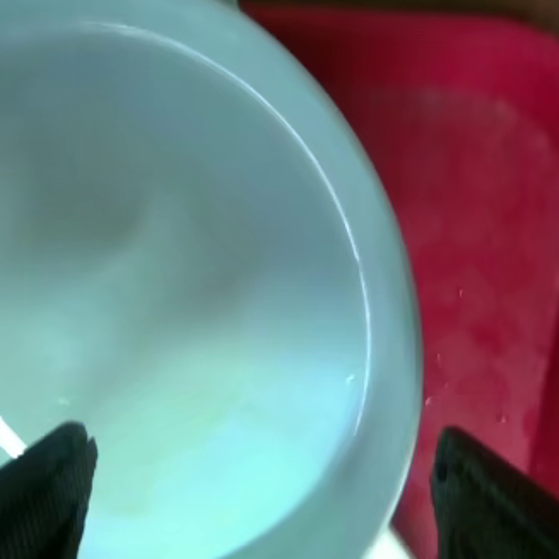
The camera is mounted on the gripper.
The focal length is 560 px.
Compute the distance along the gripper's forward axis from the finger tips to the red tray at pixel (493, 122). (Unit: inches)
3.6 in

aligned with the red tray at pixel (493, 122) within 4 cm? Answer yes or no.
No

